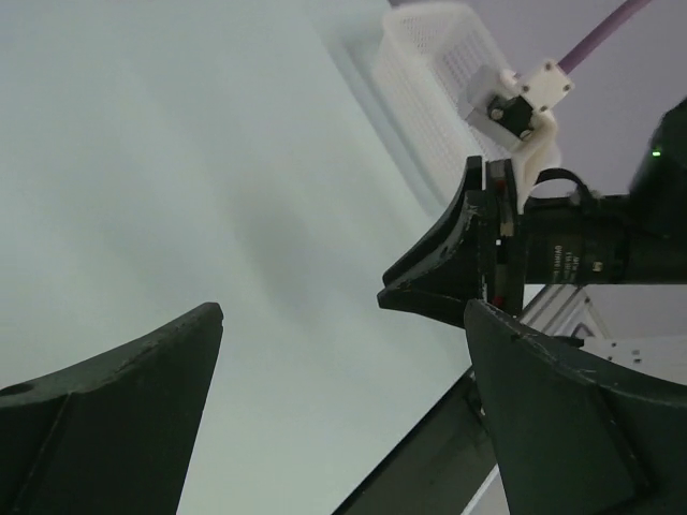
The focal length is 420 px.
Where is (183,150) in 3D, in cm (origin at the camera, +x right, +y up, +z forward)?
(-20.1, 13.5, 51.1)

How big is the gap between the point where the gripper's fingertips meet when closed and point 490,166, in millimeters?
163

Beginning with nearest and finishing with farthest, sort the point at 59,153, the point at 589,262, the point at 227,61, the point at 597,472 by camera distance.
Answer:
the point at 597,472, the point at 589,262, the point at 59,153, the point at 227,61

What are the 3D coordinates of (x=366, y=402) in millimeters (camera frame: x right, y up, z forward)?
(25, -181, 533)

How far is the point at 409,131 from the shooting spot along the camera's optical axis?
0.71m

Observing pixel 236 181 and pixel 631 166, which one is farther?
pixel 631 166

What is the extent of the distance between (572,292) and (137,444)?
87.4 cm

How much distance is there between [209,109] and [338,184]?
0.20 meters

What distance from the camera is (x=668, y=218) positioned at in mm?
214

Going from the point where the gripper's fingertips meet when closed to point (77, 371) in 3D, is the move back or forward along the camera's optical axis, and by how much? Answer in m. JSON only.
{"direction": "back", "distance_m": 0.063}

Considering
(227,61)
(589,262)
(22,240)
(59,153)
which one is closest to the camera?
(589,262)

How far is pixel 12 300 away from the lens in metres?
0.38

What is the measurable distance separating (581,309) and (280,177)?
0.63 m

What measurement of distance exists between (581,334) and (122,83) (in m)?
0.85

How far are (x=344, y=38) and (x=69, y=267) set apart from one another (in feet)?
1.84

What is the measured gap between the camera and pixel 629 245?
0.785 ft

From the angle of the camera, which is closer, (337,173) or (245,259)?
(245,259)

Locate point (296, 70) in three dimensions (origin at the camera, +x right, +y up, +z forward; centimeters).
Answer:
(-7.7, 29.3, 64.0)

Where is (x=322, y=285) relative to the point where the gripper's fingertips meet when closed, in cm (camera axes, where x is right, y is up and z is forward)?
(-3.0, -1.5, 40.2)

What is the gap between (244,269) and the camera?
504mm

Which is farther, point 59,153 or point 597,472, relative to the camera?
point 59,153

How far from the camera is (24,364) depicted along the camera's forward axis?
375 mm

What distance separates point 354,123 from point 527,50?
0.35m

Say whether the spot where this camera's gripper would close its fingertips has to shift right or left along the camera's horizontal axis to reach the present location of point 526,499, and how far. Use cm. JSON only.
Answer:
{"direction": "right", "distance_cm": 4.6}

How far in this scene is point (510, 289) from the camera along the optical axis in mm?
265

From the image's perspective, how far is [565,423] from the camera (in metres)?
0.08

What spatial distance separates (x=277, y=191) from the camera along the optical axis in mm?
560
